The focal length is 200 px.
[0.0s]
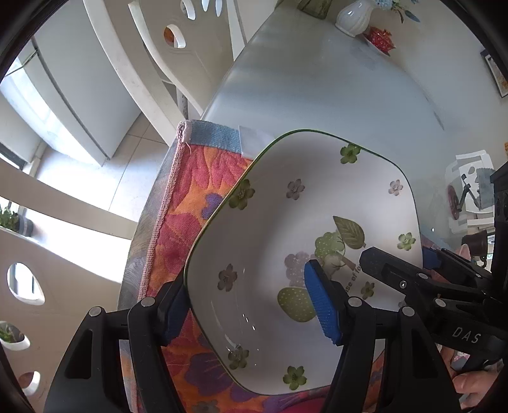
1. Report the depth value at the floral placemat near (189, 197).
5.6 inches
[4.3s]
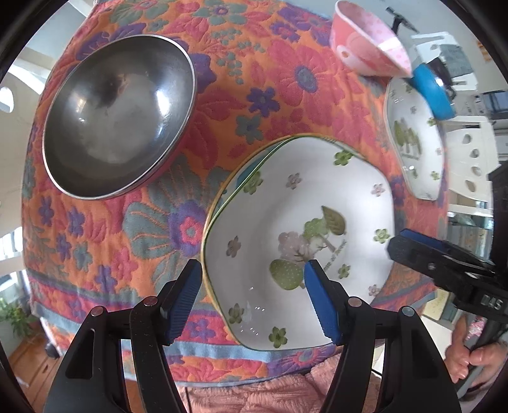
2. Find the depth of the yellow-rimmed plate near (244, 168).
5.1 inches
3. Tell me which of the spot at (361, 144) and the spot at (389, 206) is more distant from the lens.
the spot at (361, 144)
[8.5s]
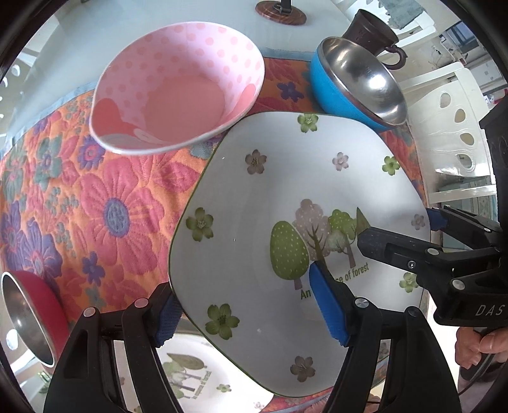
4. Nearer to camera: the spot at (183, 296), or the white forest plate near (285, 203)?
the spot at (183, 296)
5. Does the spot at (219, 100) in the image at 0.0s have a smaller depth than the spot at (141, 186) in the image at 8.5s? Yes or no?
no
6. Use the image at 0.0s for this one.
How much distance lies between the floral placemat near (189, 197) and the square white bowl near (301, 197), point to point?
3.3 inches
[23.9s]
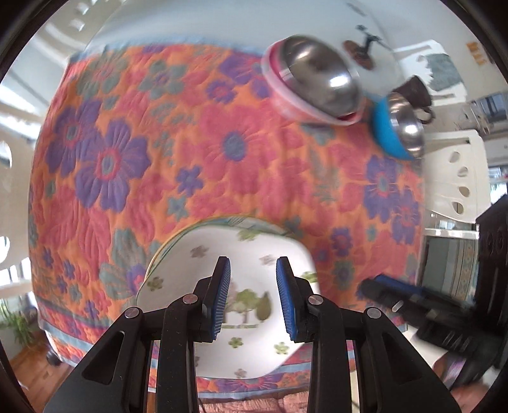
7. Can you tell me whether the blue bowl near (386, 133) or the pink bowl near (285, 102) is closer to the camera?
the pink bowl
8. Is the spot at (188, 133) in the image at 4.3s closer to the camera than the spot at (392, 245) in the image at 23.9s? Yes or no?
yes
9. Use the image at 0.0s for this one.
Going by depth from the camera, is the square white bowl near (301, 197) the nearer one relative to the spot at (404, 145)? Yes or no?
yes
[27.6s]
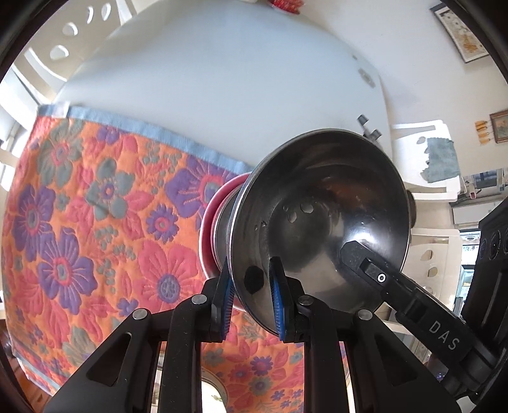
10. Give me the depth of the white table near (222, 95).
10.6 inches
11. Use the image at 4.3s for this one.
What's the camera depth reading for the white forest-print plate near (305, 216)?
6.8 inches
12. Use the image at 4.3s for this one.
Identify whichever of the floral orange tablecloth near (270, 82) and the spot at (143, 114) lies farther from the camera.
the floral orange tablecloth near (270, 82)
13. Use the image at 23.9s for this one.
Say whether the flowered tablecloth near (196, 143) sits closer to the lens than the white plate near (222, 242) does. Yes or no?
no
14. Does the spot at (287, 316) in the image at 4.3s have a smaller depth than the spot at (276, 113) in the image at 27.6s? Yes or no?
yes
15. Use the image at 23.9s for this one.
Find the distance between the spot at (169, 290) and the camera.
6.6 inches
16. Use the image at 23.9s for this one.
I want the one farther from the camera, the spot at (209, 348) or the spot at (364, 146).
the spot at (364, 146)
